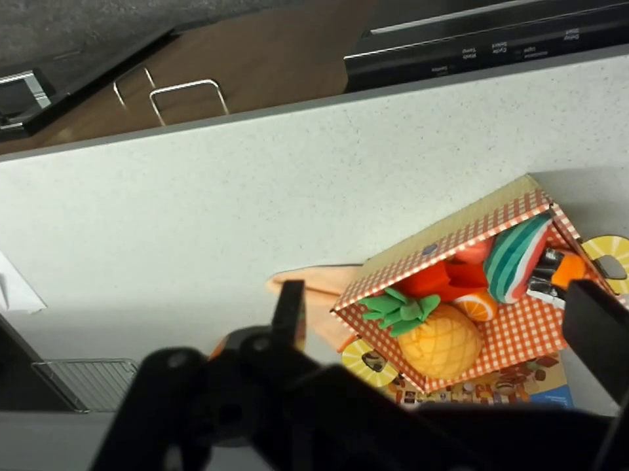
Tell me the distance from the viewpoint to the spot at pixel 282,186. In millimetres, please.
595 mm, roughly.
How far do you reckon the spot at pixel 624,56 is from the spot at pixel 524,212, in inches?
About 6.5 in, straight-line.
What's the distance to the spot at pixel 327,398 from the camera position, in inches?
The spot at pixel 327,398 sits about 3.5 in away.
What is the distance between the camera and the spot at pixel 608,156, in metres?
Estimated at 0.478 m.
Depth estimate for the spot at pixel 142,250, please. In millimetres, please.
722 mm or so.
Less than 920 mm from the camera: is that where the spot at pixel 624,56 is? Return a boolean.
True
